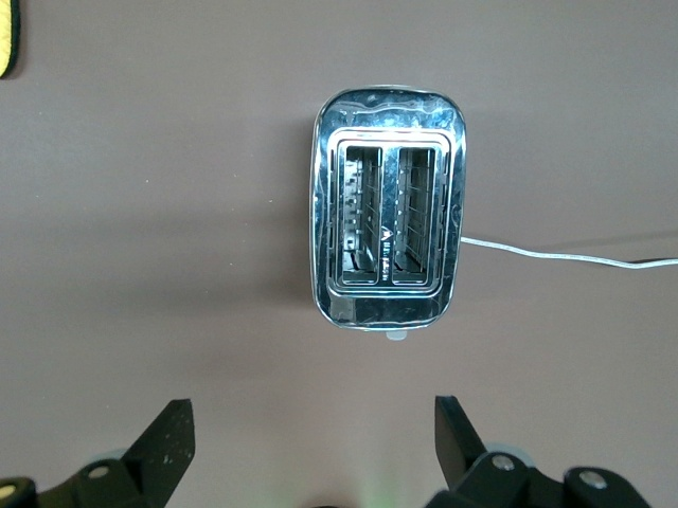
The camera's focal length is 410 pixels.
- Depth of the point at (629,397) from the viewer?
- 67.8 cm
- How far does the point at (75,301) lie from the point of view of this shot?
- 59.6 cm
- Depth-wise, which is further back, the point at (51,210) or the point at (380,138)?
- The point at (51,210)
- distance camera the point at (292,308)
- 61.8 cm
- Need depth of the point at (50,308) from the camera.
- 59.7 cm
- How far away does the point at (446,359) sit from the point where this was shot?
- 64.8 cm
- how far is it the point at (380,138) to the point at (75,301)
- 50.5 cm
